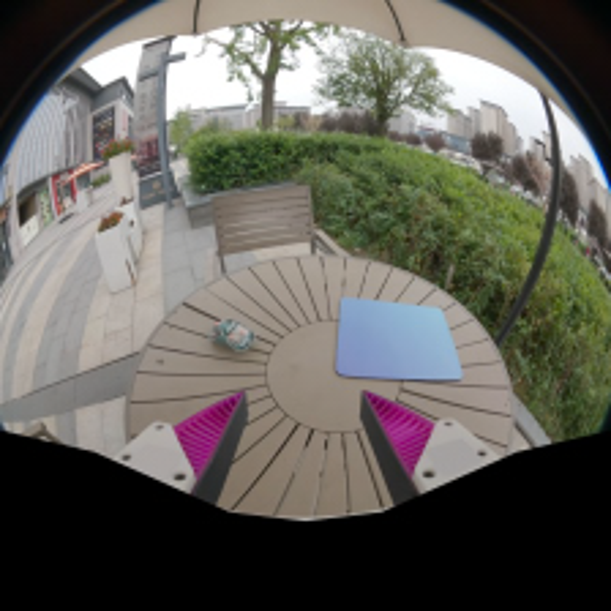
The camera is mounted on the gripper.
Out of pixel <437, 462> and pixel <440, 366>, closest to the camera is pixel <437, 462>.
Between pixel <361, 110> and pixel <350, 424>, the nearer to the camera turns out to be pixel <350, 424>.
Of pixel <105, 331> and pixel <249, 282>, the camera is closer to pixel <249, 282>.
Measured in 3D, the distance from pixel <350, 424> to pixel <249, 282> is 42 centimetres.
